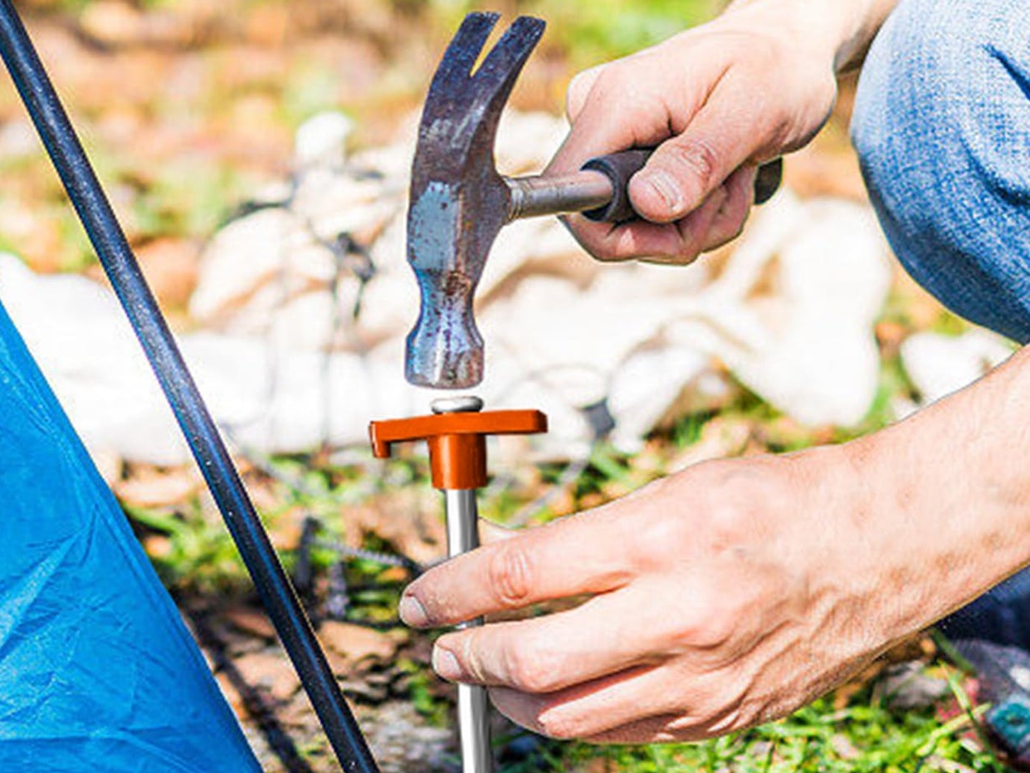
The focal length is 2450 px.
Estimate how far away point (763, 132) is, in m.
0.980
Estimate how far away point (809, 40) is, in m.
1.025
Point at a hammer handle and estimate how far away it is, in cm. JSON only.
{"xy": [603, 188], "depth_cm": 89.7}
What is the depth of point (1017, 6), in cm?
100.1
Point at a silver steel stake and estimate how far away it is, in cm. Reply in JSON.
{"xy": [479, 760], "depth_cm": 88.6}
